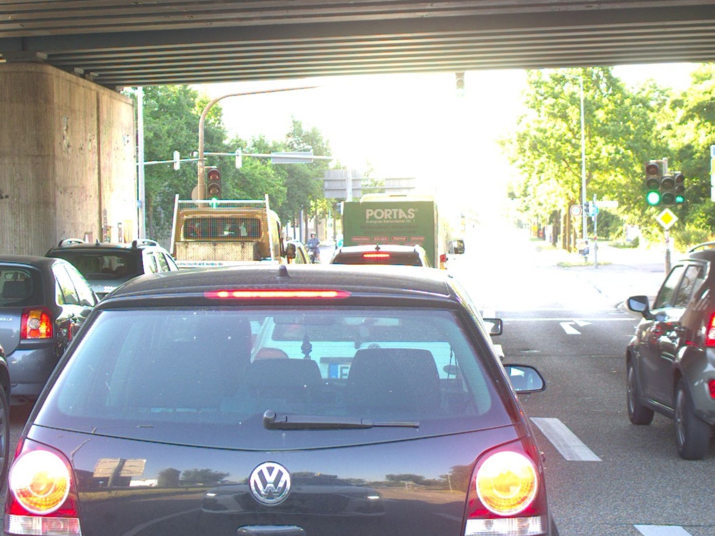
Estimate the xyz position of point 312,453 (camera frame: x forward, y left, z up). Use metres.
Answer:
(4.41, 0.12, -0.48)

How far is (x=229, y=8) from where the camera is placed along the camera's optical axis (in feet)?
83.4

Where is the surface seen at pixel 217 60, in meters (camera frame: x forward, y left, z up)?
(33.09, 2.77, 4.07)

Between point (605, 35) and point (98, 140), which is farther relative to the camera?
point (98, 140)

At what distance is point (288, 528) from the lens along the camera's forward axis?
4329mm

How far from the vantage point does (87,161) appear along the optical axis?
32051mm

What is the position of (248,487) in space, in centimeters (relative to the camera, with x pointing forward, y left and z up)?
(433, 28, -56)

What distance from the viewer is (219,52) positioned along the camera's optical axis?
103ft

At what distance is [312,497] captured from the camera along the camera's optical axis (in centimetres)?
434

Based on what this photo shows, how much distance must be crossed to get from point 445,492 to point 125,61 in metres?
29.0

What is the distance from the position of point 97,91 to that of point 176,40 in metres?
3.30

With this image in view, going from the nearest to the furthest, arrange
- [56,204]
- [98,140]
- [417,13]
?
[417,13]
[56,204]
[98,140]

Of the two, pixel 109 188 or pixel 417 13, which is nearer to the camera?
pixel 417 13

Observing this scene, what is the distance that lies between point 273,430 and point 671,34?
2706 cm

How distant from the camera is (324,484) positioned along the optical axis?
433 cm

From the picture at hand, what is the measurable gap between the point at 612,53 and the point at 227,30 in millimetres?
8144

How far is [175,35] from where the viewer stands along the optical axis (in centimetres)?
3042

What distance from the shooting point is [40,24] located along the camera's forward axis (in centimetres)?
2699

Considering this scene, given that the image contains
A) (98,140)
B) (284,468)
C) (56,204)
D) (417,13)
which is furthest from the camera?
(98,140)

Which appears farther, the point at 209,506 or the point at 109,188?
the point at 109,188

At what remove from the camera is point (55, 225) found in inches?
1191

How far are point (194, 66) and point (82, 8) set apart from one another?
9.27m

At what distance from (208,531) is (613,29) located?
86.1 feet
